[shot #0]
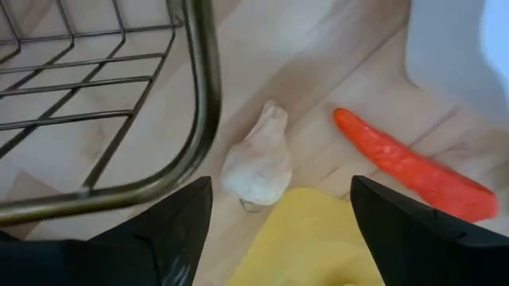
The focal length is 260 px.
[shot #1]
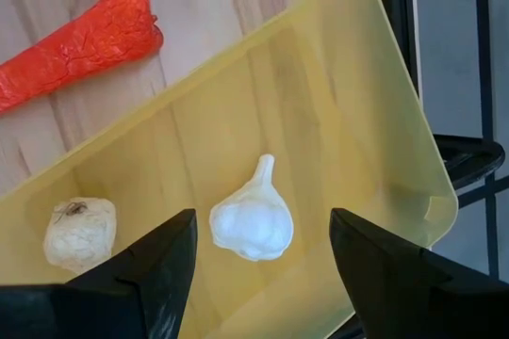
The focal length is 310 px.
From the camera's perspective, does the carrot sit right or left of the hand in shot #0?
right
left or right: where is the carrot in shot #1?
left
